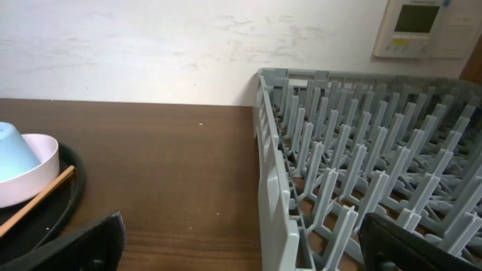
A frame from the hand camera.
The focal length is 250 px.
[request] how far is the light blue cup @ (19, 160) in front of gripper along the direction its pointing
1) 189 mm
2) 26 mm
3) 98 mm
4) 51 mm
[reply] 1
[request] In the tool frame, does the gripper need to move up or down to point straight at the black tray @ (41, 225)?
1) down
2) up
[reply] 1
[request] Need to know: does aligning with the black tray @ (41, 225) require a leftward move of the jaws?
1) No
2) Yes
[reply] 2
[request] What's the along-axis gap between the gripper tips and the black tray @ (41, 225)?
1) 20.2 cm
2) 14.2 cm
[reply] 2
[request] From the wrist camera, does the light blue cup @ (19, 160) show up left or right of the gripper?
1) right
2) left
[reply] 2
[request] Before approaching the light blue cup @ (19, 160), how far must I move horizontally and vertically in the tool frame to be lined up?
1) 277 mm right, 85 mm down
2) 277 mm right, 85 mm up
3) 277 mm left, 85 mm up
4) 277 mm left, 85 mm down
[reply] 4
